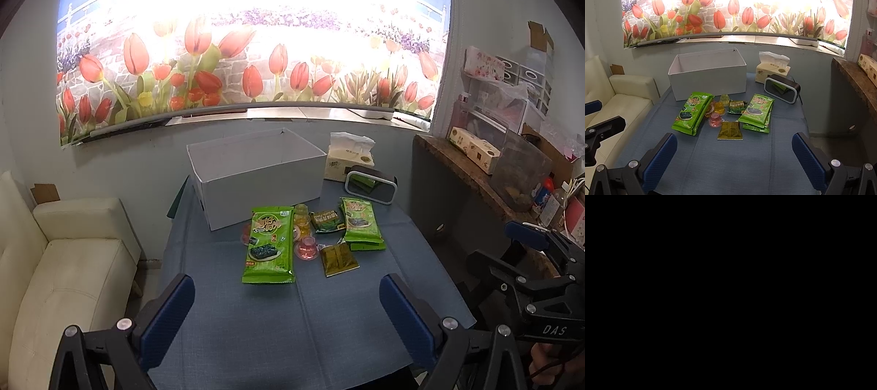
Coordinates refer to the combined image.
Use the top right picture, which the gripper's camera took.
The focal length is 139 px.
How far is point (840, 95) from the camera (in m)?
0.748
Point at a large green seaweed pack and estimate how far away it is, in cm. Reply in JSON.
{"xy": [692, 113], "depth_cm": 40.2}
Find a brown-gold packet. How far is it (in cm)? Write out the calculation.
Position in the image: (731, 129)
Endpoints: (719, 130), (740, 131)
Apparent size = sqrt((740 - 719)**2 + (131 - 130)**2) = 21 px
Real size ~ 5.9 cm
Distance from the camera = focal length * real size / apparent size = 139 * 5.9 / 21 = 39.1 cm
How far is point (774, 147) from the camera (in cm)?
35.3
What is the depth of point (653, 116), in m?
0.449
